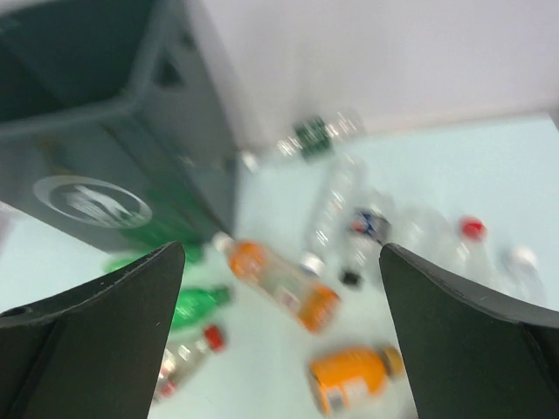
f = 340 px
the orange bottle at (309,301) from gripper fingertips - 330 mm.
